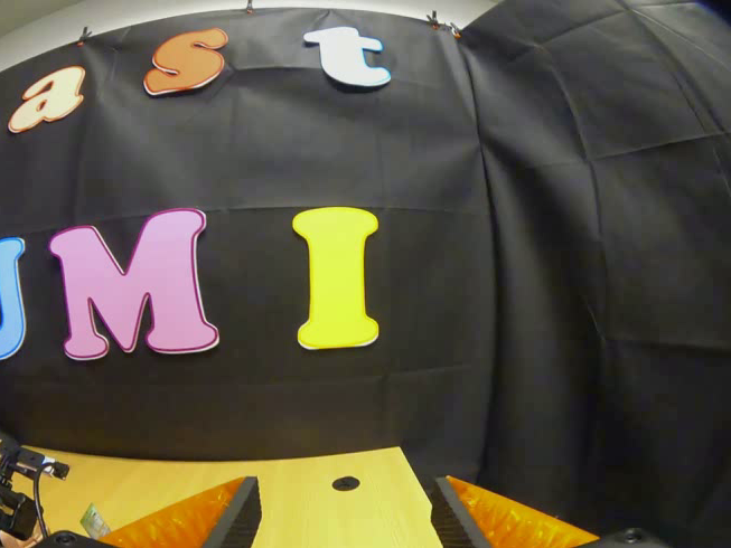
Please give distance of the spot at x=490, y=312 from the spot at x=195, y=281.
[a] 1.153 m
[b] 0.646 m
b
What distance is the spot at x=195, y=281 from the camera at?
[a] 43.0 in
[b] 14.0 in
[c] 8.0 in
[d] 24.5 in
d
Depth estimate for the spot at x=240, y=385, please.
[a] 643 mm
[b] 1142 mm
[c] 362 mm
a
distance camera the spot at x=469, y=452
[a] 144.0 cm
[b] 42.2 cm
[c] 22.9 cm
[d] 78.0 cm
d
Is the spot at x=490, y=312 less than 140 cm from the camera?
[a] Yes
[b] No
a
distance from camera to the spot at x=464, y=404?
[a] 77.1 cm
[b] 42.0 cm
a
